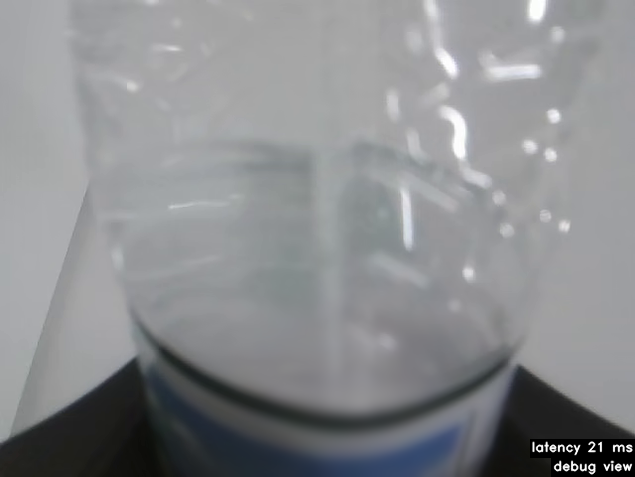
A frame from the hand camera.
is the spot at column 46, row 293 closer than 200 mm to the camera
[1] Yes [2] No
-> 2
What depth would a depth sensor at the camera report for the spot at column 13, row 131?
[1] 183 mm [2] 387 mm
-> 2
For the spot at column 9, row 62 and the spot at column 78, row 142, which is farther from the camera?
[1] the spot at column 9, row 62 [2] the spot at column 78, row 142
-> 2
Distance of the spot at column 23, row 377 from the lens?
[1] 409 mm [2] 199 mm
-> 1
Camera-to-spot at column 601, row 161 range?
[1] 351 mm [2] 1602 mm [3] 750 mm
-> 1
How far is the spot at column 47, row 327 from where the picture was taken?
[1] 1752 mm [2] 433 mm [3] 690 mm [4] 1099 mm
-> 2
